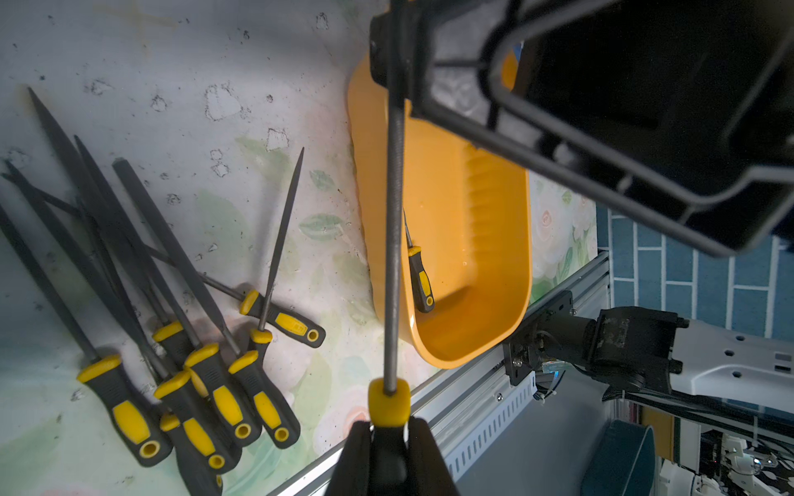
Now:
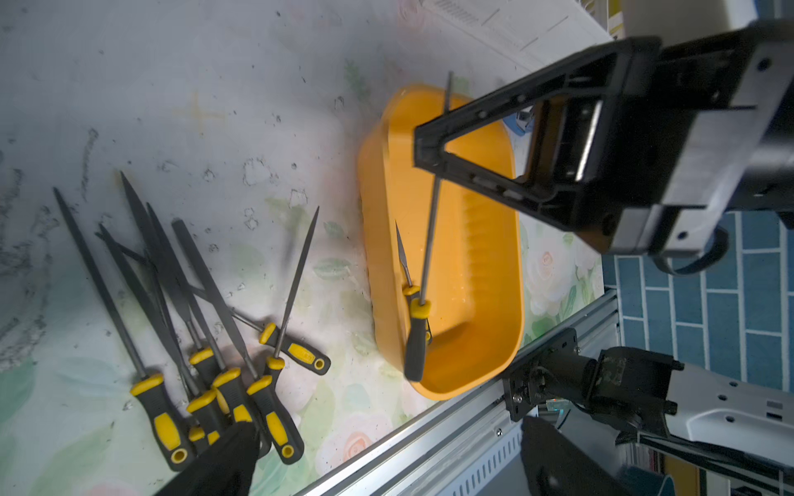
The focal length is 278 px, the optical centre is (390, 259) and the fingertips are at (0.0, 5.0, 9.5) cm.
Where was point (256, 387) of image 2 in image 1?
[239, 364]
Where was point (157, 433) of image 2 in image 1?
[118, 425]
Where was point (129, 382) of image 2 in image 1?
[75, 367]
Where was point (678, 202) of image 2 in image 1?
out of view
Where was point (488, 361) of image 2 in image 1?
[493, 325]
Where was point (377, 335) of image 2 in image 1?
[375, 301]
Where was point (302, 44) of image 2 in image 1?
out of view
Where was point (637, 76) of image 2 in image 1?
out of view
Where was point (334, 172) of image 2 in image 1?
[320, 109]
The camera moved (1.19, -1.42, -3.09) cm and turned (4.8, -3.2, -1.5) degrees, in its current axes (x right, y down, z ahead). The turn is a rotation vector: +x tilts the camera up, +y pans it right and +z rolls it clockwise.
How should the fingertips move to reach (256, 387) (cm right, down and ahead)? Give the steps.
Same point in image 1: (239, 364)
Lens distortion: small
Corrected for the turn = (239, 364) rotated by (-4.8, 3.2, 1.5) degrees = (251, 384)
Parallax in x = 251 - 256 = -5 px, too small to triangulate
Depth ~ 19.3 cm
Right of the camera ~ -9.3 cm
Down from the camera ~ 8.3 cm
From the fingertips = (right, down, depth) - fingertips = (-9.3, 8.3, 19.3) - (0.0, 5.0, 9.5) = (-9.3, 3.3, 9.8) cm
Is that point where the fingertips would close? no
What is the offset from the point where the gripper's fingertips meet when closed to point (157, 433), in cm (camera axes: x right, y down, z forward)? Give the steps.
Same point in image 1: (118, 425)
Lens distortion: small
Corrected for the turn = (118, 425) rotated by (-4.8, 3.2, 1.5) degrees = (129, 441)
Parallax in x = 129 - 157 = -28 px
Pixels from centre = 129 - 390 = -261 px
Depth = (focal length * move right - pixels from centre * move ahead) / parallax = (278 * 1.19 - (-261) * (-3.09)) / (-28) = (330.82 - 806.49) / (-28) = -475.67 / (-28) = 17.0 cm
Right of the camera ~ -14.3 cm
Down from the camera ~ 10.0 cm
From the fingertips = (right, down, depth) - fingertips = (-14.3, 10.0, 17.0) - (0.0, 5.0, 9.5) = (-14.3, 5.0, 7.5) cm
Is that point where the fingertips would close? no
